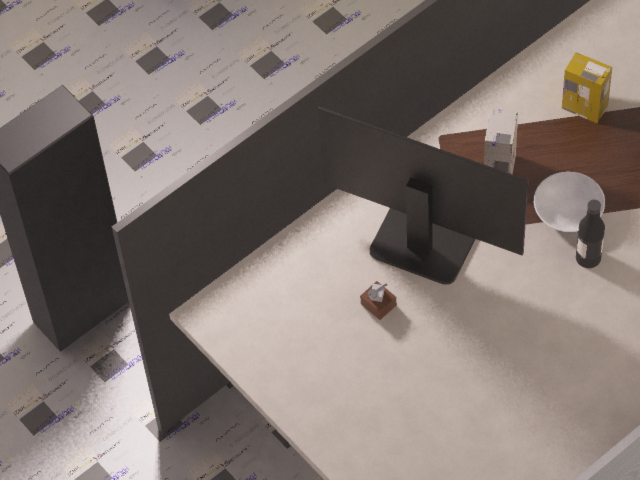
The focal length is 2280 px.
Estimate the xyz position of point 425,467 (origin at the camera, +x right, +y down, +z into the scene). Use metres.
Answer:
(0.236, 0.508, 5.092)

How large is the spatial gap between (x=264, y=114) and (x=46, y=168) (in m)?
1.182

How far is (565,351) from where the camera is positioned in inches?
205.90

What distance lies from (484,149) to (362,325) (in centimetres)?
50.6

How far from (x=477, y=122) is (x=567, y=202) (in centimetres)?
31.6

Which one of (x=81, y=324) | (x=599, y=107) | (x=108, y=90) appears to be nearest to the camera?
(x=599, y=107)

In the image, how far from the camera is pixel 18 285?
20.868 ft

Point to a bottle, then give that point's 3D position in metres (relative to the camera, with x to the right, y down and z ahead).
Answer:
[590, 237], at (0.620, -0.006, 5.225)

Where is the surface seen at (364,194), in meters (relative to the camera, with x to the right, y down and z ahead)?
(0.104, -0.106, 5.317)

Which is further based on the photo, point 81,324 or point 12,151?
point 81,324

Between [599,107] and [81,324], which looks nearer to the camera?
[599,107]

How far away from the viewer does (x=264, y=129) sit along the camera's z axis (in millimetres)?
5373

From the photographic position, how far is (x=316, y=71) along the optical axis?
6.699 meters

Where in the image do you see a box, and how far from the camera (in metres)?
[586, 87], 5.454 metres

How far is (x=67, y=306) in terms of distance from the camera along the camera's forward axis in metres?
6.099

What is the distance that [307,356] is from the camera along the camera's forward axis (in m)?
5.252

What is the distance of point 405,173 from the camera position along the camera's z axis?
5.159m

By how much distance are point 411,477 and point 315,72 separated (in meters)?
1.925

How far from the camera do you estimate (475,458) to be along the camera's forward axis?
16.727ft
